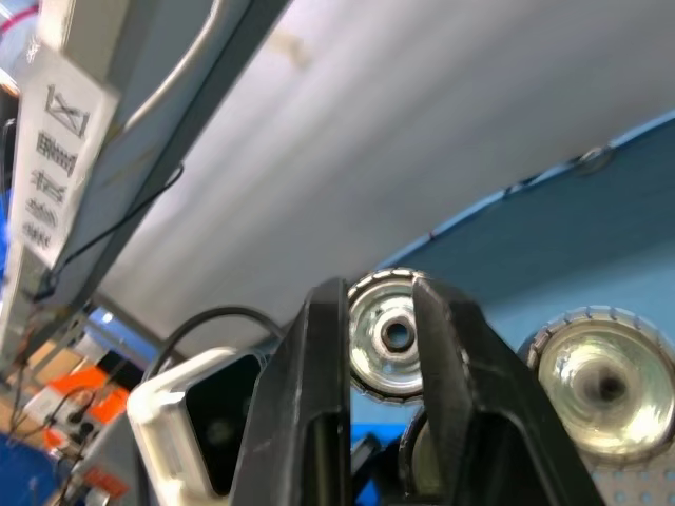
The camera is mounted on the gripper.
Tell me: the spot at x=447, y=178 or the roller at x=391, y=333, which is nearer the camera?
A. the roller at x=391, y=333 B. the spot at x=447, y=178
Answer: A.
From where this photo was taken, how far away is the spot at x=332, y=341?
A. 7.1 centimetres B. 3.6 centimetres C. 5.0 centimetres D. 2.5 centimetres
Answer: A.
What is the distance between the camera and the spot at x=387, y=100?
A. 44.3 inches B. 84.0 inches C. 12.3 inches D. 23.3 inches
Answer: D.
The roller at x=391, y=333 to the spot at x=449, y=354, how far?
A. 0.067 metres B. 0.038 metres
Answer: B.
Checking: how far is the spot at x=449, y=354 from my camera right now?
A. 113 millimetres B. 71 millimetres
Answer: B.
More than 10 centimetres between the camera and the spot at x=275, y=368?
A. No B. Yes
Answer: A.
